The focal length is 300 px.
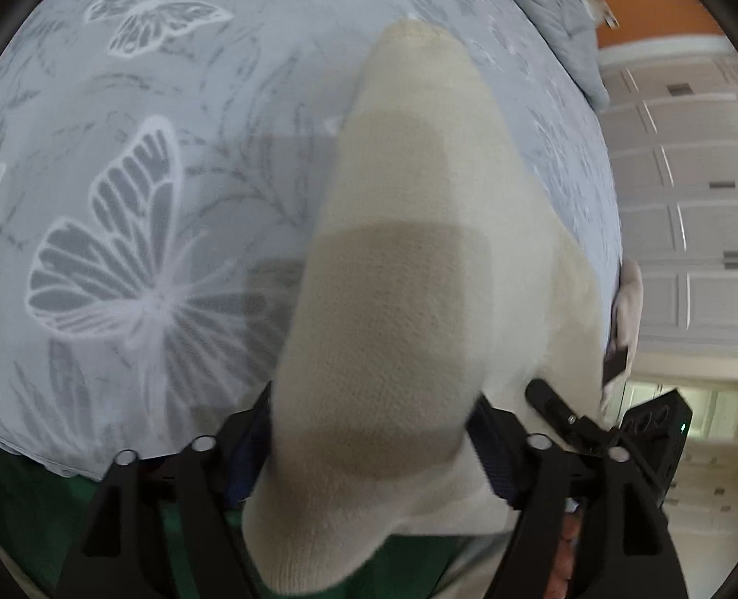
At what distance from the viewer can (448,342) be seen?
0.092 meters

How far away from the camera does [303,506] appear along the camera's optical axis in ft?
0.267

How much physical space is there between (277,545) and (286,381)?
6.7 cm

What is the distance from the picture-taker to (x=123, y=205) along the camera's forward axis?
95 mm

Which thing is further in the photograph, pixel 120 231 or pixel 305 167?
pixel 305 167

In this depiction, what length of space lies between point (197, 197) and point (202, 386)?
87 millimetres

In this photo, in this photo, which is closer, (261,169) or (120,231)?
(120,231)

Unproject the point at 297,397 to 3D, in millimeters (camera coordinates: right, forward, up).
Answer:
(-23, 89, -31)

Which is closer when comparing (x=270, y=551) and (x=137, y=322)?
(x=270, y=551)

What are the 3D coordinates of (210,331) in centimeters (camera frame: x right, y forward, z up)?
(-7.1, 12.1, -1.4)

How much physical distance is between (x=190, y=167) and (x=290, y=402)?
0.114m

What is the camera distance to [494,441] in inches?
3.10

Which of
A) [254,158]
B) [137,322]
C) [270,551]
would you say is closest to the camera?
[270,551]

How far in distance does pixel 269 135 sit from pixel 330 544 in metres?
0.187

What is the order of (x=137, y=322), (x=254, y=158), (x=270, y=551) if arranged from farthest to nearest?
(x=254, y=158) → (x=137, y=322) → (x=270, y=551)

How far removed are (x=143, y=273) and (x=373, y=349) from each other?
104mm

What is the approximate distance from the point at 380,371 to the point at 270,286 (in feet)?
0.249

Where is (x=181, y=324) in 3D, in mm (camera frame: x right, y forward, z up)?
(-83, 113, -11)

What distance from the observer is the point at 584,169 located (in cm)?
49.8

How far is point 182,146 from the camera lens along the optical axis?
10.9 cm

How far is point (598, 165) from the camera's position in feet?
2.113

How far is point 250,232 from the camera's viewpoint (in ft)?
0.429

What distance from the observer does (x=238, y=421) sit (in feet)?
0.270
